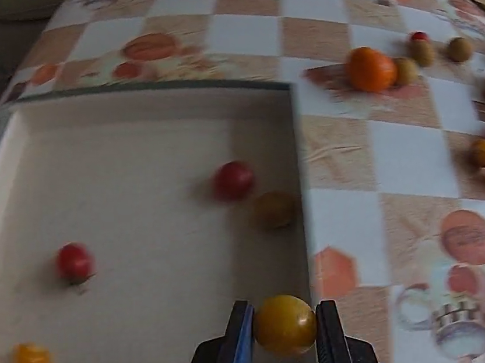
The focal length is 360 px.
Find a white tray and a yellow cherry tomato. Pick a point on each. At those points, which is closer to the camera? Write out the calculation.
White tray: at (143, 148), depth ≈ 22.8 cm
Yellow cherry tomato: at (285, 326), depth ≈ 11.1 cm
Depths: 11.1 < 22.8
Closer to the camera: yellow cherry tomato
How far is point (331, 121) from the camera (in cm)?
25.8
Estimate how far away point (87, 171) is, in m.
0.217
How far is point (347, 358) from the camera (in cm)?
8.5
